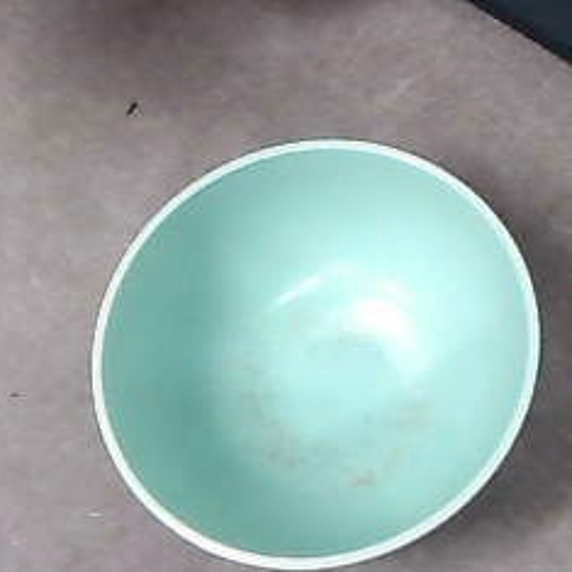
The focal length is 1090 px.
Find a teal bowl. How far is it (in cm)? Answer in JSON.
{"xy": [315, 368], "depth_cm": 34.7}
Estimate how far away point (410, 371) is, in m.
0.336
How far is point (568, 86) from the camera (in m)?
0.348
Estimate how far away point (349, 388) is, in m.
0.342
